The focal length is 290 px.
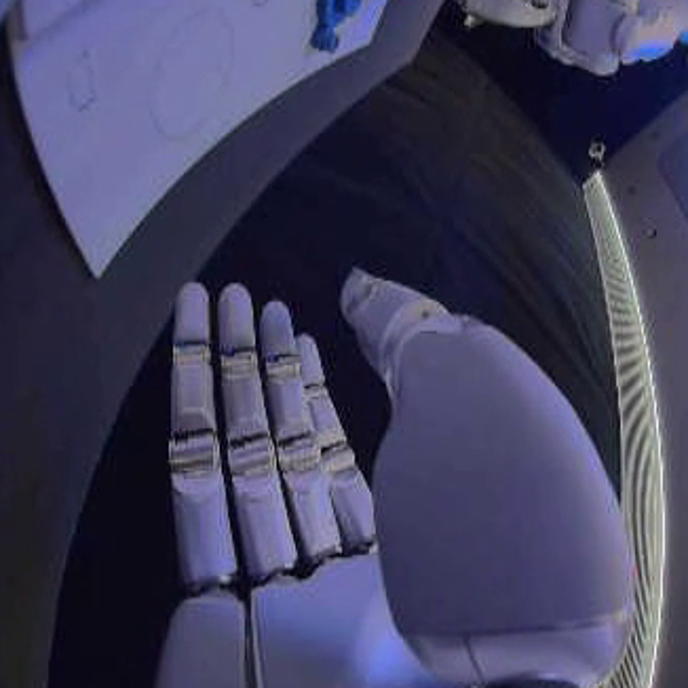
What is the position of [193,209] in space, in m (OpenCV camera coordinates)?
(-0.132, -0.094, 0.225)

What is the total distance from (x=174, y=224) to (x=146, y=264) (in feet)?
0.111

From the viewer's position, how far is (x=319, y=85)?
0.312 meters

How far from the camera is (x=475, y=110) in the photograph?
5.171ft

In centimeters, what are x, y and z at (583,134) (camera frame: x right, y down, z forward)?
(199.0, -159.1, 169.3)

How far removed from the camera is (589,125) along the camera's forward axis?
1625 mm

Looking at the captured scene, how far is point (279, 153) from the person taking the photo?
32.9 centimetres

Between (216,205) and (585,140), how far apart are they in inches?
116.93

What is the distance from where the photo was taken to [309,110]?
333 millimetres

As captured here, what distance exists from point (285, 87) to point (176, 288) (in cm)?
18.0

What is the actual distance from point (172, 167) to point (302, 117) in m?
0.223

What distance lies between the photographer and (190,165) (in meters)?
0.179

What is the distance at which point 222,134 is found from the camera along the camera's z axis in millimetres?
193

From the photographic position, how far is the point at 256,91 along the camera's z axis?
0.199 metres

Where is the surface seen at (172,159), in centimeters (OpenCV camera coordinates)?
(-11.3, -9.6, 15.7)

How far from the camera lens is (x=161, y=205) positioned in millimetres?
182
